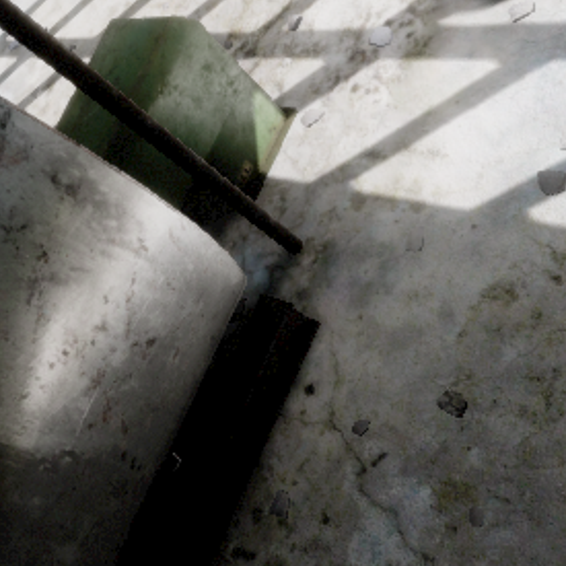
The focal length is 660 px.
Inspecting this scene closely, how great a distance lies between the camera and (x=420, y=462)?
12.0 feet

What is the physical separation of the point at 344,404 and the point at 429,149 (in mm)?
1787

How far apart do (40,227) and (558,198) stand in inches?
112

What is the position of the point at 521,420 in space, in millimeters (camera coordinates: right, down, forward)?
(1241, 731, 3463)

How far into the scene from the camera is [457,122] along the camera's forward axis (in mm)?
4434

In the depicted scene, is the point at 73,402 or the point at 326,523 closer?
the point at 73,402

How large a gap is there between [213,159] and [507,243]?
2174 mm

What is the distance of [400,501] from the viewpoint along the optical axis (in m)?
3.64

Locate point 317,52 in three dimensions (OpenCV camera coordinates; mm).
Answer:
(269, -1850, 5467)

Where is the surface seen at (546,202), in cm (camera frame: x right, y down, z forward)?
(150, -45, 387)

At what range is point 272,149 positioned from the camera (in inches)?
209

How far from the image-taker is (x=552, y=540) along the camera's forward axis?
3.16 meters

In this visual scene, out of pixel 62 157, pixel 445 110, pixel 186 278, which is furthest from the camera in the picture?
pixel 445 110

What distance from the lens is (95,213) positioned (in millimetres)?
2575

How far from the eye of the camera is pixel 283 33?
5807 mm

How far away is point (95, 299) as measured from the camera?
2643 millimetres

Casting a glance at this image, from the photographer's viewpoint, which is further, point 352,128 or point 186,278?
point 352,128

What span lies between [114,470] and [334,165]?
9.17 ft

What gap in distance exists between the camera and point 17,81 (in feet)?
27.8

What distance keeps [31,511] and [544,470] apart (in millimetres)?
2442

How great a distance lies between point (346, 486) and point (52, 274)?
2.22m

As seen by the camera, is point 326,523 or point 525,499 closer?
point 525,499

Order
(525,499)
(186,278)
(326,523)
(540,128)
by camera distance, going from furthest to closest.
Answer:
(540,128), (326,523), (525,499), (186,278)
